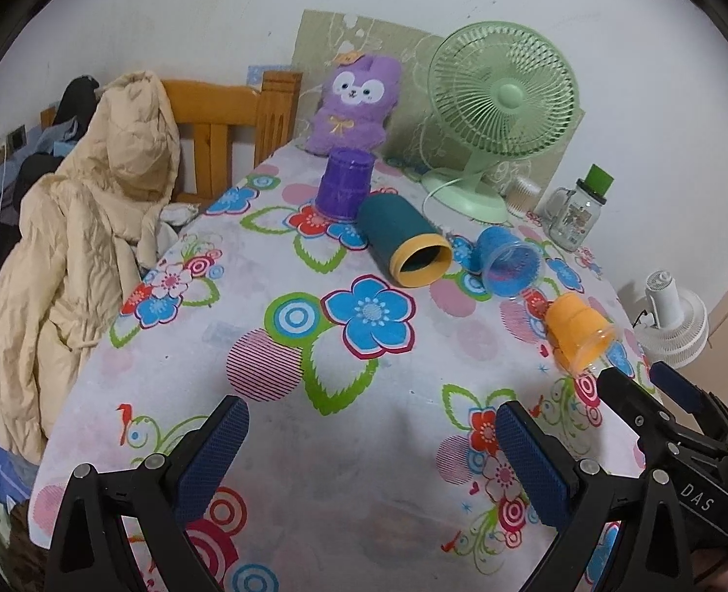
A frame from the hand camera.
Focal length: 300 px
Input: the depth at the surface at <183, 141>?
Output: 0.555 m
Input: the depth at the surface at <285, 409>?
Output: 0.187 m
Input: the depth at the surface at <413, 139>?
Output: 0.549 m
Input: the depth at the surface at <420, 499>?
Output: 0.161 m
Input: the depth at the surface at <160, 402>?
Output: 0.163 m
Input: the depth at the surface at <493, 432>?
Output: 0.206 m
